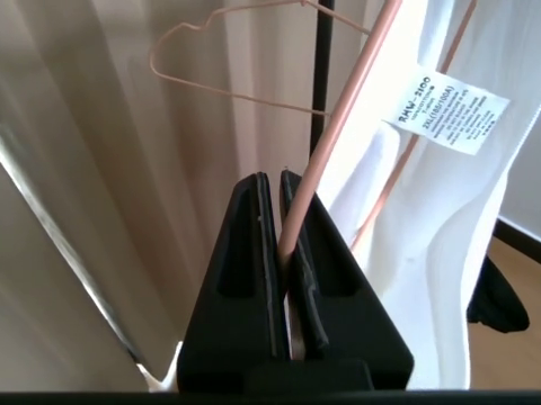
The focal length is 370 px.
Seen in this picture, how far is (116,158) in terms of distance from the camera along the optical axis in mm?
636

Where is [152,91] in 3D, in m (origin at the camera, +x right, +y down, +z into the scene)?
(-0.200, -0.189, 0.604)

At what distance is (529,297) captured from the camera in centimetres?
132.9

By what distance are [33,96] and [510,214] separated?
1543 millimetres

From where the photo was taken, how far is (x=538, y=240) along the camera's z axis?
1.38 metres

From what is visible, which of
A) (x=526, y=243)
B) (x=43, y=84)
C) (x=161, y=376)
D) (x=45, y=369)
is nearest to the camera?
(x=43, y=84)

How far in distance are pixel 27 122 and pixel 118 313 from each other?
0.52m

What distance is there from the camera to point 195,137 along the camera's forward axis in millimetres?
719

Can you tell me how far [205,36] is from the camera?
617 millimetres

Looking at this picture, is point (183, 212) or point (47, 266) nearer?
point (47, 266)

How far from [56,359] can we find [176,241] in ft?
1.25

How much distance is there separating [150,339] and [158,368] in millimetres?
162

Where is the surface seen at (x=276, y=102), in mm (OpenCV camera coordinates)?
(12, -223, 815)

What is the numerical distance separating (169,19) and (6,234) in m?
0.44

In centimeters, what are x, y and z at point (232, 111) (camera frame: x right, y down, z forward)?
(-7.9, -18.7, 74.5)

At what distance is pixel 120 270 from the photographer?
0.79 m

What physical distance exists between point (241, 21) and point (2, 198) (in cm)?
49.7

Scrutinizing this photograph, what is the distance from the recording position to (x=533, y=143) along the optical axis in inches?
49.25

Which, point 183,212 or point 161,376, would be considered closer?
point 183,212

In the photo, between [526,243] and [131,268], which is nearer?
[131,268]

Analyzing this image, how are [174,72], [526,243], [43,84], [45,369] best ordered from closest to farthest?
[43,84], [174,72], [45,369], [526,243]

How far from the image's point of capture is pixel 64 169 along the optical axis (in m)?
0.58

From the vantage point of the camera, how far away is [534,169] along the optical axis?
128.1cm
